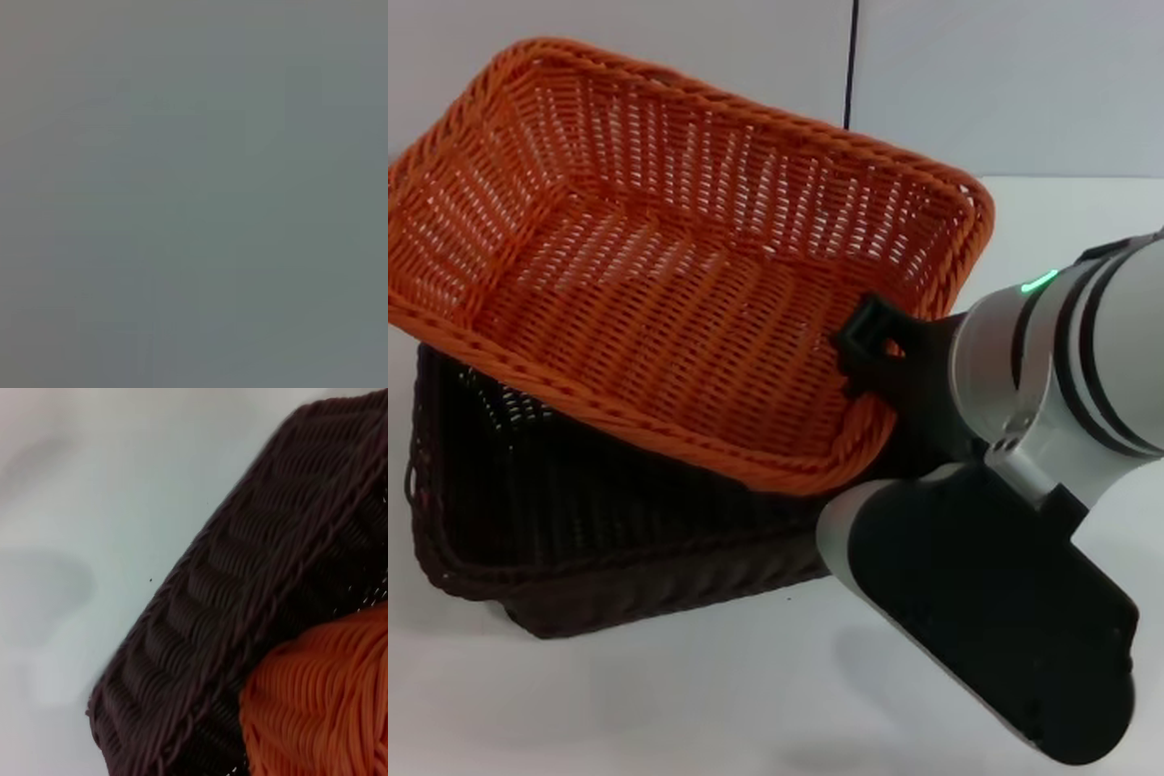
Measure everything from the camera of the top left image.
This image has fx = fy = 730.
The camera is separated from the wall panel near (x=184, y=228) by 45.2 cm.
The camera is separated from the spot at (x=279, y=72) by 42.3 cm.
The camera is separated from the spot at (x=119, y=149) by 46.3 cm.
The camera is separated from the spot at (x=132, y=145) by 46.0 cm.
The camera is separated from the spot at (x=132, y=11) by 45.3 cm.
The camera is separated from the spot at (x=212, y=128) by 44.0 cm.
